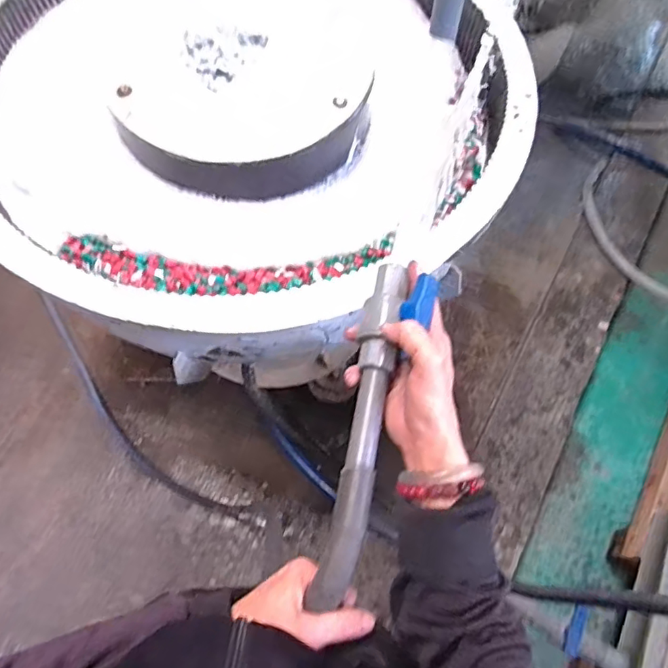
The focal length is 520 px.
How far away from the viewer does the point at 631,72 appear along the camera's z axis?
85.21 inches

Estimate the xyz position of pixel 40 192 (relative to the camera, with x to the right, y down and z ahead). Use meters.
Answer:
(-0.471, -0.227, 0.843)

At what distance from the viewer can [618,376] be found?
5.640ft

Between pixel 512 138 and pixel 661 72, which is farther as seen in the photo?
pixel 661 72

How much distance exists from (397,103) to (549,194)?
1192 mm

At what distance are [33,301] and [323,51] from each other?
3.963 ft

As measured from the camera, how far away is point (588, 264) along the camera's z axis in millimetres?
1685

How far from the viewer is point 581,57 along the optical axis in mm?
1974

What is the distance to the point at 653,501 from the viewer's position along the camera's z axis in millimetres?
1412

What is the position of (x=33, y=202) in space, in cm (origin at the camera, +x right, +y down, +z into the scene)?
(-48.1, -21.0, 83.8)

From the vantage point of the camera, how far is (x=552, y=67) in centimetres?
204.5

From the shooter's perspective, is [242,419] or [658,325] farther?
[658,325]

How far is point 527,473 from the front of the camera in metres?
1.399

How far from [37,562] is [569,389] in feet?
4.919

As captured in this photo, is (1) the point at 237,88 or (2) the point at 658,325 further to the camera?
(2) the point at 658,325

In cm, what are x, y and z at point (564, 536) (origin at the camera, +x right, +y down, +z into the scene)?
(67.0, 58.8, 152.7)

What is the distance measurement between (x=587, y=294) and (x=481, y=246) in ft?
1.204

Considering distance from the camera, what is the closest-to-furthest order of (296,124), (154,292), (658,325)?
(154,292)
(296,124)
(658,325)

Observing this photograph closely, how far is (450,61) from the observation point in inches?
40.68

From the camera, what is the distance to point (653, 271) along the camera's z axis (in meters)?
1.763

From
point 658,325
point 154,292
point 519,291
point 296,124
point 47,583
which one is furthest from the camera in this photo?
point 658,325

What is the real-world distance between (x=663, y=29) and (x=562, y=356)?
1.567 metres

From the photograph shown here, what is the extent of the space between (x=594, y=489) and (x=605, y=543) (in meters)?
0.157
